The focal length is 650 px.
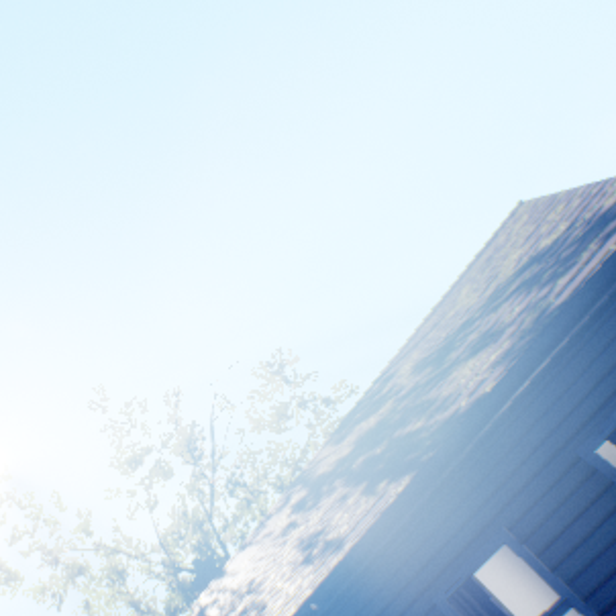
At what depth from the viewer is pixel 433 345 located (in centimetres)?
1114

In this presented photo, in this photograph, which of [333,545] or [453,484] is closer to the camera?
[453,484]

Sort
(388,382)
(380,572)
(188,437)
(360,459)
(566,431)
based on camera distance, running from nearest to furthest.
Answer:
(566,431) → (380,572) → (360,459) → (388,382) → (188,437)

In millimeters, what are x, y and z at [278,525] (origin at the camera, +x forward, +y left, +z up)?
(12224, 593, -4200)

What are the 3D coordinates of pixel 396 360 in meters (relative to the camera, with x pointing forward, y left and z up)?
(13.50, -1.65, -1.12)

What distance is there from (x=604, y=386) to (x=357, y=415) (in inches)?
267

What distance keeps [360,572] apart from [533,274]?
4164mm

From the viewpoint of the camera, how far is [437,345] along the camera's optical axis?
10835 millimetres

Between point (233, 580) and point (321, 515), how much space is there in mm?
3986

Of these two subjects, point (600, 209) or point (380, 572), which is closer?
point (380, 572)

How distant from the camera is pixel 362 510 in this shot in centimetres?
779

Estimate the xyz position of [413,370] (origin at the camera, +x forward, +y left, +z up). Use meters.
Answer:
(11.21, -1.63, -1.10)

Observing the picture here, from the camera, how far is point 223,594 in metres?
12.2

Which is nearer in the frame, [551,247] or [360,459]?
[551,247]

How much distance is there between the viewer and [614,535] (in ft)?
20.1

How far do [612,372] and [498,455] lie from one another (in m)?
1.26

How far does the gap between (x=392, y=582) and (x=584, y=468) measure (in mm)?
2229

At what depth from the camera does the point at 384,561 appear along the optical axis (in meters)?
7.16

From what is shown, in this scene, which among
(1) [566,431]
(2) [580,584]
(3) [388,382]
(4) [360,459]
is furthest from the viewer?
(3) [388,382]

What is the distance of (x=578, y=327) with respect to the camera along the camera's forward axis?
6735 mm

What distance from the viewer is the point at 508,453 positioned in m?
6.84

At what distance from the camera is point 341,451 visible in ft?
38.6

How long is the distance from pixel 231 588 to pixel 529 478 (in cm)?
733
